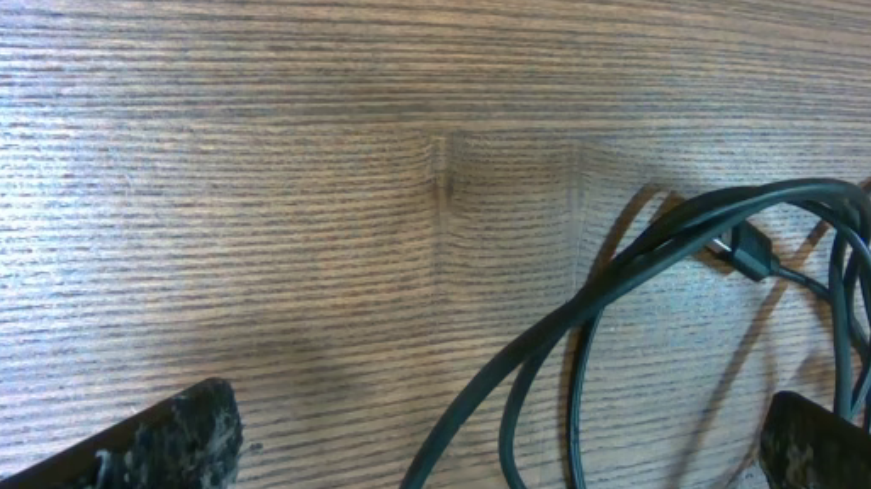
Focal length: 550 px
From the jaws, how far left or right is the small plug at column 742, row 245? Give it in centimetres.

6.9 right

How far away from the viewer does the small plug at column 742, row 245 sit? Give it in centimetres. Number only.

16.2

